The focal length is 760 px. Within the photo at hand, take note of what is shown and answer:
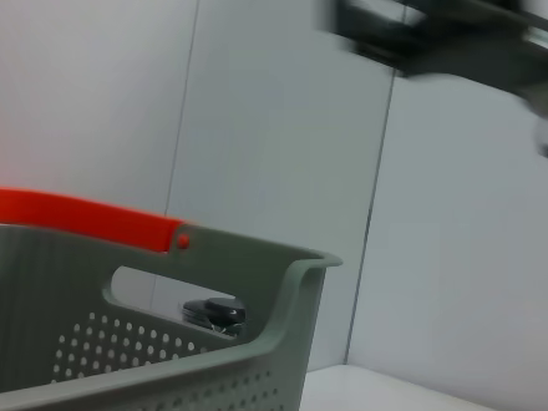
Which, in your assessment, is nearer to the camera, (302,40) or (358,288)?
(302,40)

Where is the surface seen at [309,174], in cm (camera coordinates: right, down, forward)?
(3.9, -3.4, 84.1)

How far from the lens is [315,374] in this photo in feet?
2.97

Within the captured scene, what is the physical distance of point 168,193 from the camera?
657 millimetres

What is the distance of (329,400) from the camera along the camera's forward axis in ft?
2.67

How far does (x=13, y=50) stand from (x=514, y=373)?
0.66 metres

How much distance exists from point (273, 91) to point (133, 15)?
0.20 m

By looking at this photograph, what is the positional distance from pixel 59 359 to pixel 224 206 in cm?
26.0

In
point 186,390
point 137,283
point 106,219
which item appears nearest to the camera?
point 186,390

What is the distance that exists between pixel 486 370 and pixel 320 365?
0.19 meters

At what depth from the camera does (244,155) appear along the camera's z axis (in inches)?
29.06

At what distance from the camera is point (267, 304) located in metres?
0.43

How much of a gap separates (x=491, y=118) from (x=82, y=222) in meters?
0.57

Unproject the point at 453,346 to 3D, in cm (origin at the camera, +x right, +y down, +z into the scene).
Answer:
(21.5, 16.9, 91.9)

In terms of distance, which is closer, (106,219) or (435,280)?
(106,219)

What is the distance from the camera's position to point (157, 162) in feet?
2.10

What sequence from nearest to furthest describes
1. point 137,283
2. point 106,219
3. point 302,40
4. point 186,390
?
1. point 186,390
2. point 106,219
3. point 137,283
4. point 302,40

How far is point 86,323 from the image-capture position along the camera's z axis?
19.71 inches

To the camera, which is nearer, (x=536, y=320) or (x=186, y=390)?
(x=186, y=390)

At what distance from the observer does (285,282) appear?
13.53 inches

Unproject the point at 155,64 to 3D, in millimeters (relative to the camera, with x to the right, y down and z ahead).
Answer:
(-98, -116, 620)

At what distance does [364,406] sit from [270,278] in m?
0.43

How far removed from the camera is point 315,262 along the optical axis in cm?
36.1
